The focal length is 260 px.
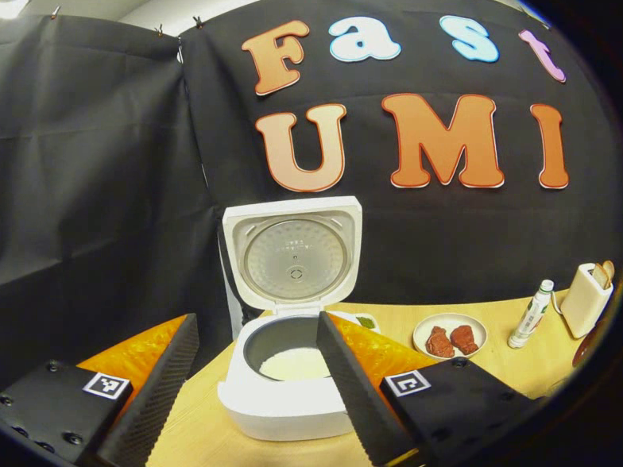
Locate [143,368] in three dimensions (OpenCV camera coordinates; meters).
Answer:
(-0.064, 0.066, 0.074)

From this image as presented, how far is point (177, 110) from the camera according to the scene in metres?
0.822

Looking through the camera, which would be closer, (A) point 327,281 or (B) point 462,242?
(A) point 327,281

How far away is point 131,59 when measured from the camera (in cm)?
57.1

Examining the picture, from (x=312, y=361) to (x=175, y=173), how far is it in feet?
2.763

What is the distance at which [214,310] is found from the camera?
1.059 meters

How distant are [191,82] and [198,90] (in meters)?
0.069

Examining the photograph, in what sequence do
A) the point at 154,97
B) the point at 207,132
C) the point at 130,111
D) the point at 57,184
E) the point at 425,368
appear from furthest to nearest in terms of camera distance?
the point at 207,132
the point at 154,97
the point at 130,111
the point at 57,184
the point at 425,368

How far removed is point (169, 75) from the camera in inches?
30.31

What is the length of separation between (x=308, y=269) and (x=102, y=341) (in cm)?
69.0

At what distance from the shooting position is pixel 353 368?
9.4 cm

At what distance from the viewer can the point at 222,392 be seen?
24.8 cm

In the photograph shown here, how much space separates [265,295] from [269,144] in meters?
0.618

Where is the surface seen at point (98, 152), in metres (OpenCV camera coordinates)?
(-0.614, -0.270, 0.515)

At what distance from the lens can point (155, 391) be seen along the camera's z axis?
0.064 metres

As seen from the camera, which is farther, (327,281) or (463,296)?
(463,296)

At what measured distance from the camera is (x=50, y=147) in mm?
361

